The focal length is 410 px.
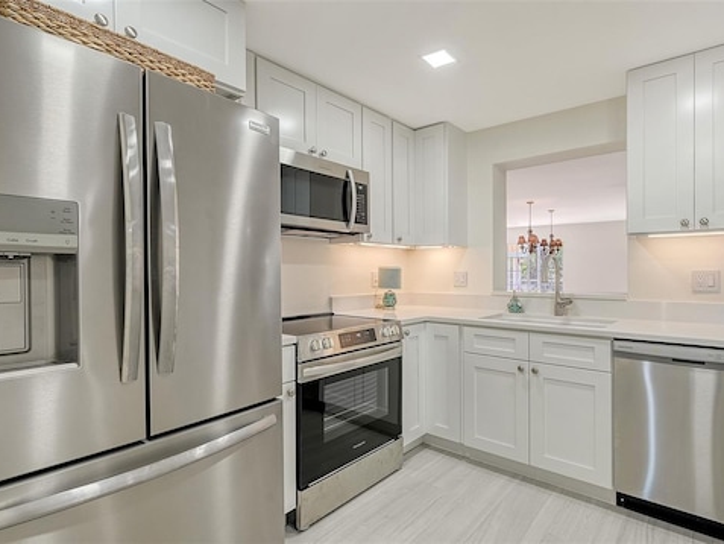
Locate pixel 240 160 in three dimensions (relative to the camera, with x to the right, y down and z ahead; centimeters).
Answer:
(-40, -37, 143)

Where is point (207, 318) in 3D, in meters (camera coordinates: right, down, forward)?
(-0.47, 0.14, 1.33)

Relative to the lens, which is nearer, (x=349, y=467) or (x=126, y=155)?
(x=126, y=155)

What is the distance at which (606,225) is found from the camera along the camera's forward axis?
9262 millimetres

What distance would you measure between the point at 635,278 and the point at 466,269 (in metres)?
1.21

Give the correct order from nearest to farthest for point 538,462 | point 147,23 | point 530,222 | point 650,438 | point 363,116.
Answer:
1. point 147,23
2. point 650,438
3. point 538,462
4. point 363,116
5. point 530,222

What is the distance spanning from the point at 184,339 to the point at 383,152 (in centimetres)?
209

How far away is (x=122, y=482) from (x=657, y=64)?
9.68ft

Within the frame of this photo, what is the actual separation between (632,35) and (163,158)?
213 centimetres

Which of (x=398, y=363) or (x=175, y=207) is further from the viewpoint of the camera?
(x=398, y=363)

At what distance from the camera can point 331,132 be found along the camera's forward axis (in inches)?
102

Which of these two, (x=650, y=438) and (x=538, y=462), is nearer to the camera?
(x=650, y=438)

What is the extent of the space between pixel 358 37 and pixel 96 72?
1.28m

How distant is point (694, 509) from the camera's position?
1757 mm

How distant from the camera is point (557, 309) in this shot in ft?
9.03

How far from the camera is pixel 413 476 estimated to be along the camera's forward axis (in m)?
2.43

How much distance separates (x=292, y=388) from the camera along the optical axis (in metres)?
1.94

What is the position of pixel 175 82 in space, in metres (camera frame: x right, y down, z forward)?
(-0.54, -0.56, 1.28)

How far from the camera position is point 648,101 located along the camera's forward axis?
2.13m

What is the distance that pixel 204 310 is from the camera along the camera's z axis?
1318 millimetres

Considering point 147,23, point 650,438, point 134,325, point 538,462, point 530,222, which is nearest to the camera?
point 134,325

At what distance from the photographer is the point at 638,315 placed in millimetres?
2453

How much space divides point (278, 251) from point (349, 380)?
37.0 inches
